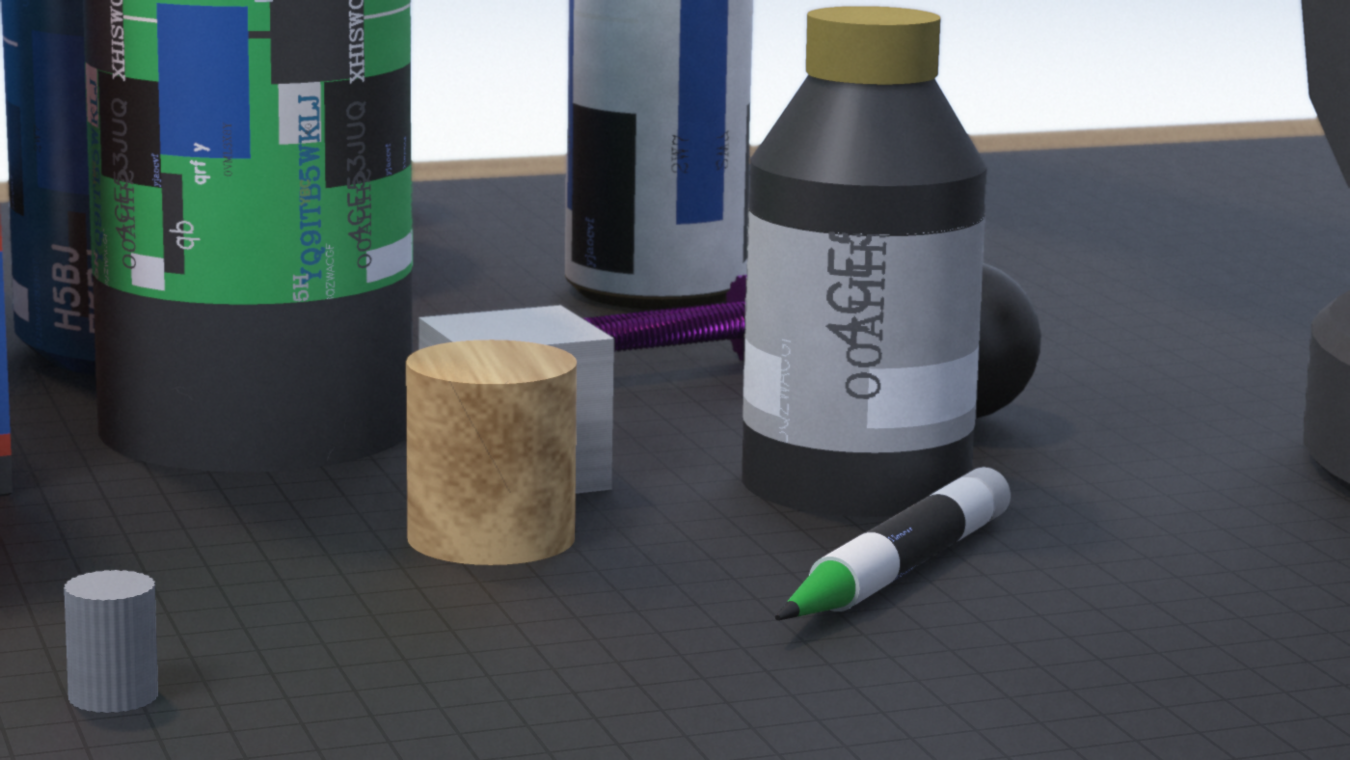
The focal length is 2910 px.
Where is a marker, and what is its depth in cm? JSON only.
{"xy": [900, 544], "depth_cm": 60.2}
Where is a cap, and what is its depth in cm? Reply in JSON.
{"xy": [111, 640], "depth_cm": 52.7}
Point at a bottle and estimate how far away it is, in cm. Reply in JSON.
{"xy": [863, 275], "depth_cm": 63.5}
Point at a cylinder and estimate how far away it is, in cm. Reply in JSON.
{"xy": [491, 451], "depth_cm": 60.6}
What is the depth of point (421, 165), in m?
5.473
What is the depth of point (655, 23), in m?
0.803
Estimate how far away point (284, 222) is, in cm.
65.9
